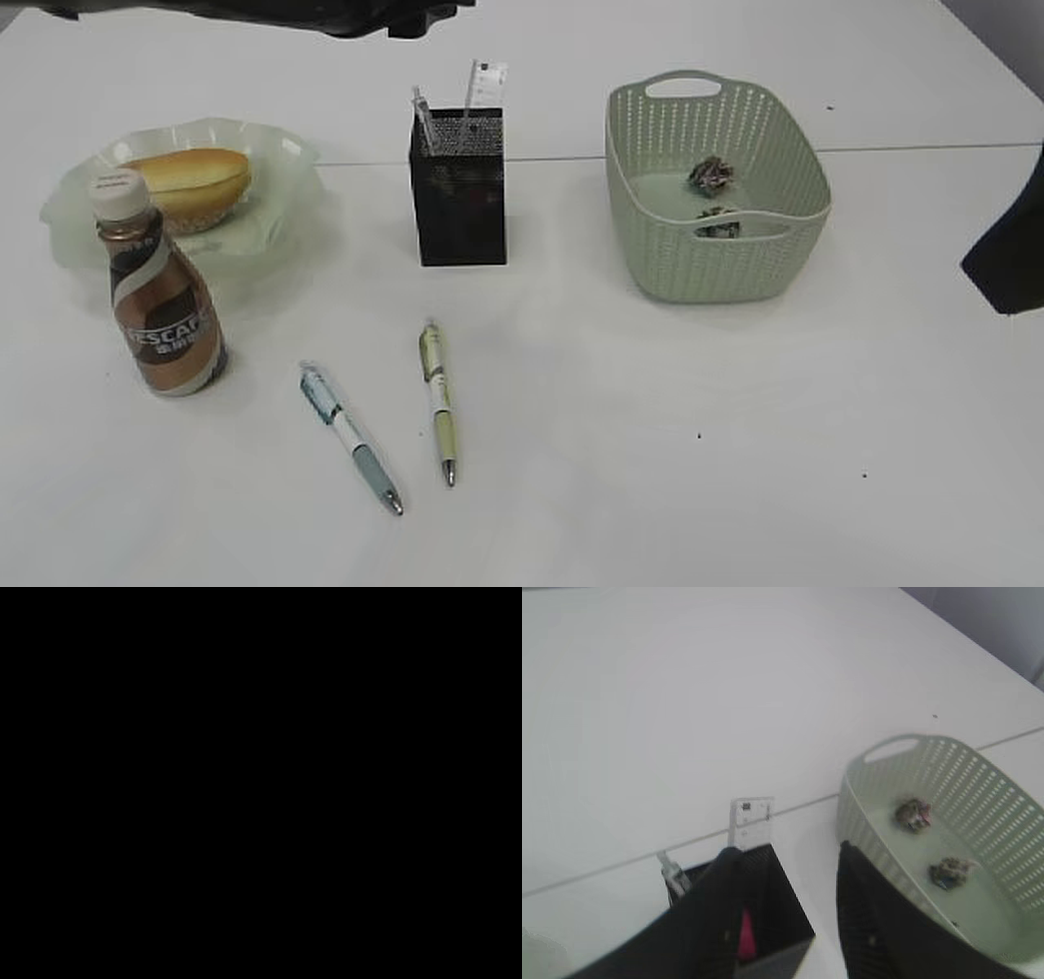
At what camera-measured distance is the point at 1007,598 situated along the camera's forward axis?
793 mm

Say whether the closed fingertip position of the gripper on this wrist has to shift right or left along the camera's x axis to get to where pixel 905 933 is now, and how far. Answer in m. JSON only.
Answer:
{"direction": "right", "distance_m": 0.020}

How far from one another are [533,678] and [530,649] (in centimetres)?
7.3

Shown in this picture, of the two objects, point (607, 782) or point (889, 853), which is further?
point (607, 782)

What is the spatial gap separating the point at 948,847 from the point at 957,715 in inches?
9.69

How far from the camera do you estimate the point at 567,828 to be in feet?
1.264

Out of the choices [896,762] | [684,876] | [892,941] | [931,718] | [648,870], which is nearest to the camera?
[892,941]

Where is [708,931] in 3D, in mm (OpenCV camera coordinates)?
(-14, 31, 76)

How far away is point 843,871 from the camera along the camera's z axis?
4.22 inches

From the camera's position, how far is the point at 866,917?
8.6 cm

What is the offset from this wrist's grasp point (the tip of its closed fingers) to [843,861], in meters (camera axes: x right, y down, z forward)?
(0.014, -0.007, -0.012)

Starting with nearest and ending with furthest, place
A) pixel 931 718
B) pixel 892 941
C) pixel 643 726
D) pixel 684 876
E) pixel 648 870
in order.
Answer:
pixel 892 941, pixel 684 876, pixel 648 870, pixel 643 726, pixel 931 718

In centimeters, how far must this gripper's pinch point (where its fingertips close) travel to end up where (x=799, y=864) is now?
27.7

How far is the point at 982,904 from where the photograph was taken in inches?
14.97

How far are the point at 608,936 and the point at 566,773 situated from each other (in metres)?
0.189

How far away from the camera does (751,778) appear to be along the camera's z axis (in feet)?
1.500

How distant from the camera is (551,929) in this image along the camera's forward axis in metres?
0.323

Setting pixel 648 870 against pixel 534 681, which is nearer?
pixel 648 870

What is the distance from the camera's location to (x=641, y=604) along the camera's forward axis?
702mm

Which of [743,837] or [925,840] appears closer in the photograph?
[743,837]

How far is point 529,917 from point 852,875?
33.2 cm

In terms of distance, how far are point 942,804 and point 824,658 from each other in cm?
32.4

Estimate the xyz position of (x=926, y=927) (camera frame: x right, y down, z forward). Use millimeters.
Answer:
(27, 30, 77)

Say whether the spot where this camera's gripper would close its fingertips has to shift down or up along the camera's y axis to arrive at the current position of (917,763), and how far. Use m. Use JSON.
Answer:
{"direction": "up", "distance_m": 0.038}

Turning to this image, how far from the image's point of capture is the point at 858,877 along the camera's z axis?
97 mm

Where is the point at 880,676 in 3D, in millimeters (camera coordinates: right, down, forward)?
(153, -146, 636)

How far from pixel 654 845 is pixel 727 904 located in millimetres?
314
